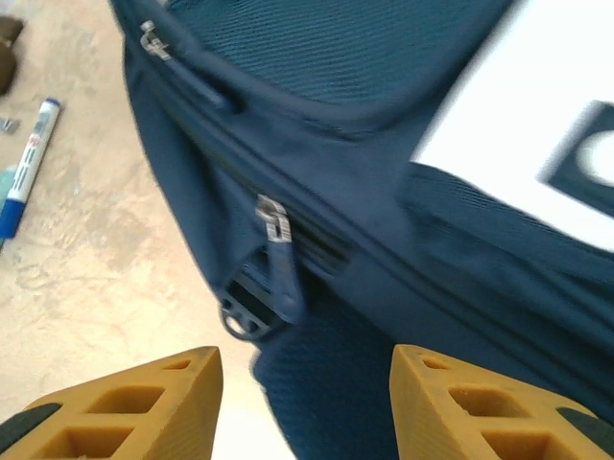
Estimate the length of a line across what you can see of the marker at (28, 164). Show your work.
Real span ≈ 14.2 cm
Edges: (2, 238), (53, 99)
Span in pixels = √((53 - 2)² + (238 - 99)²) = 148 px
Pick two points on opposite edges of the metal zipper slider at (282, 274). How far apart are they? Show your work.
Real span ≈ 4.6 cm
Edges: (268, 198), (292, 323)
Span in pixels = √((292 - 268)² + (323 - 198)²) = 127 px
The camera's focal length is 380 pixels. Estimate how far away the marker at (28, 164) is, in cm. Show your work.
Distance from the camera = focal length · real span / span in pixels = 380 · 14.2 / 148 = 36.5 cm
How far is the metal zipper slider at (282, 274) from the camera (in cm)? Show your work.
Distance from the camera = focal length · real span / span in pixels = 380 · 4.6 / 127 = 13.8 cm
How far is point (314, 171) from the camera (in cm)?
12.7
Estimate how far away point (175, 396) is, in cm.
6.7
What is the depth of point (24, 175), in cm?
34.1
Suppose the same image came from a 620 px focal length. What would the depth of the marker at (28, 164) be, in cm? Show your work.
Distance from the camera = focal length · real span / span in pixels = 620 · 14.2 / 148 = 59.5 cm
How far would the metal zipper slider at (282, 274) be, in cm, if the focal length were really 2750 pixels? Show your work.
Distance from the camera = focal length · real span / span in pixels = 2750 · 4.6 / 127 = 99.6 cm
